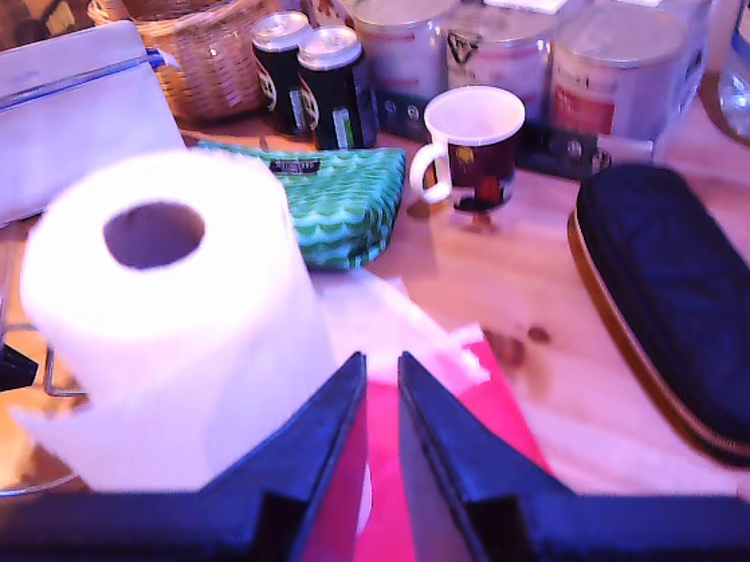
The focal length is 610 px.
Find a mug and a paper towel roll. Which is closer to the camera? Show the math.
Mug: pixel (475, 122), depth ~ 49.5 cm
Paper towel roll: pixel (168, 287), depth ~ 20.3 cm
Comparison: 20.3 < 49.5
Closer: paper towel roll
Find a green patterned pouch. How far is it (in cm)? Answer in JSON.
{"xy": [344, 193], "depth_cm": 49.2}
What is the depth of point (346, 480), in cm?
10.1
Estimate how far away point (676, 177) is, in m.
0.459
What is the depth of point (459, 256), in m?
0.495
